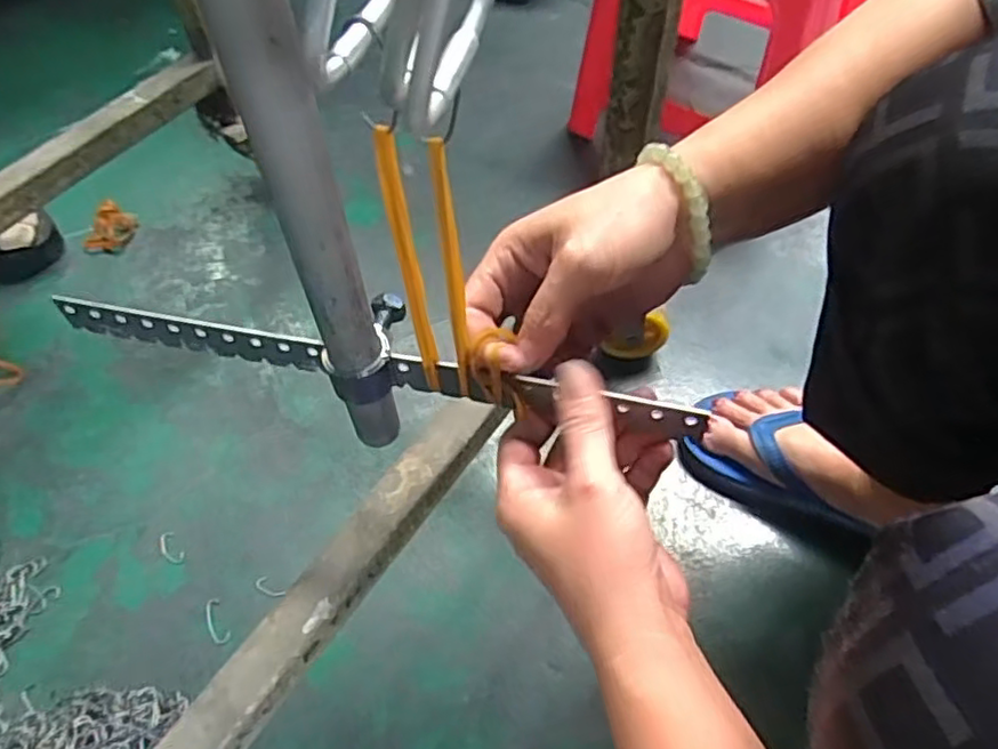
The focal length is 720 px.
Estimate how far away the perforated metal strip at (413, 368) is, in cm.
34.8
